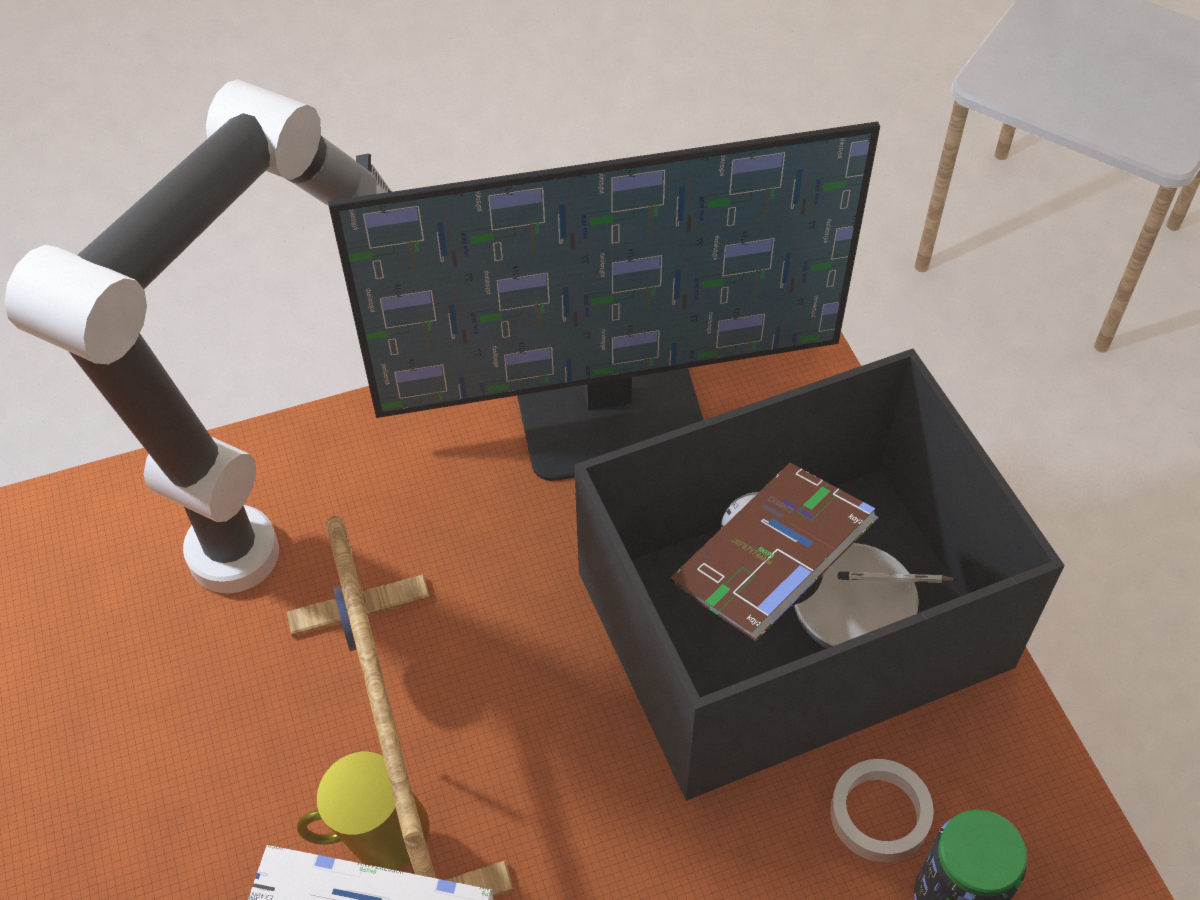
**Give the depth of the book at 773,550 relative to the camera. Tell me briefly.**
Looks like 1.48 m.

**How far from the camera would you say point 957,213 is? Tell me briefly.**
Roughly 3.02 m from the viewpoint.

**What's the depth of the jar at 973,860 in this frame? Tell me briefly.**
Estimated at 1.36 m.

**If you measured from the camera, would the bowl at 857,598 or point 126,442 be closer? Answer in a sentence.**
The bowl at 857,598 is nearer the lens.

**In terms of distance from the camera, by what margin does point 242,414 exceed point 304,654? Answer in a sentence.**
I'd say 1.09 m.

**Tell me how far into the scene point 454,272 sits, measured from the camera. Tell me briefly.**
Close to 1.56 m.

